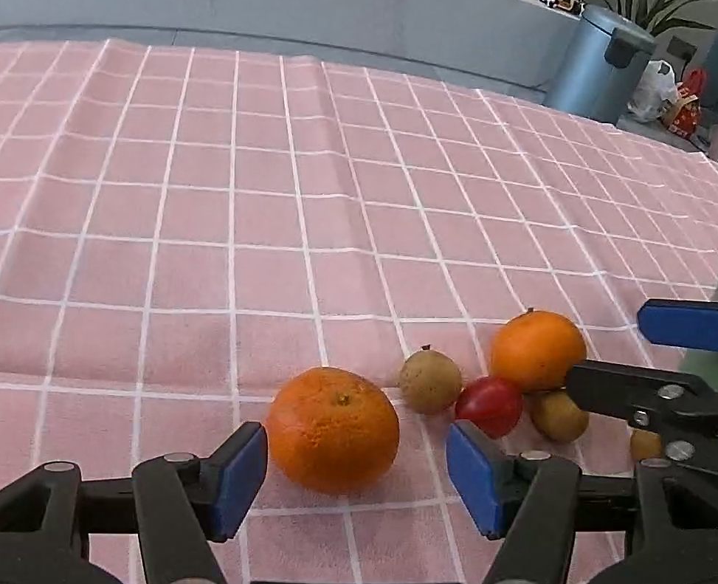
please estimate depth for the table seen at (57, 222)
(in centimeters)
Approximately 25.5 cm.

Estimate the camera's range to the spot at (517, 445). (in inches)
Approximately 9.2 in.

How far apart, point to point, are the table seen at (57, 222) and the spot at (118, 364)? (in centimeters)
Approximately 9.8 cm.

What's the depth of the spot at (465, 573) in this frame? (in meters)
Approximately 0.186 m.

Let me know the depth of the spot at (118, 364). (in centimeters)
Approximately 21.1 cm.

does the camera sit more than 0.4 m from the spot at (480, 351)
No.

